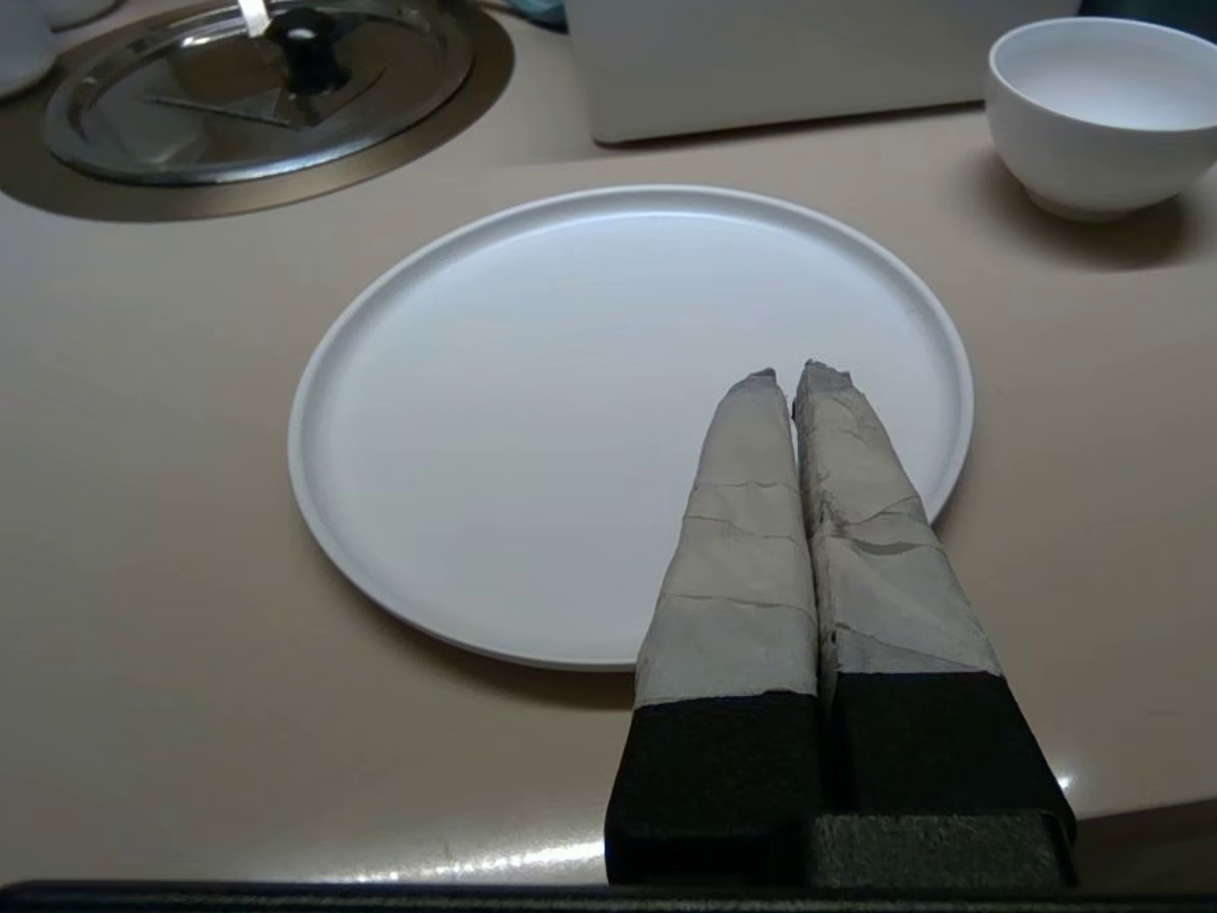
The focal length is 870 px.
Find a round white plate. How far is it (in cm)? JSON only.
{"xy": [520, 372], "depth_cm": 33.6}
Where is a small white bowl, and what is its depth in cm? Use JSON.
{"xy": [1119, 97], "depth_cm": 42.3}
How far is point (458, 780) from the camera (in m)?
0.233
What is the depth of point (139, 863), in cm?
22.0
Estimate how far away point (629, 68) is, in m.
0.430
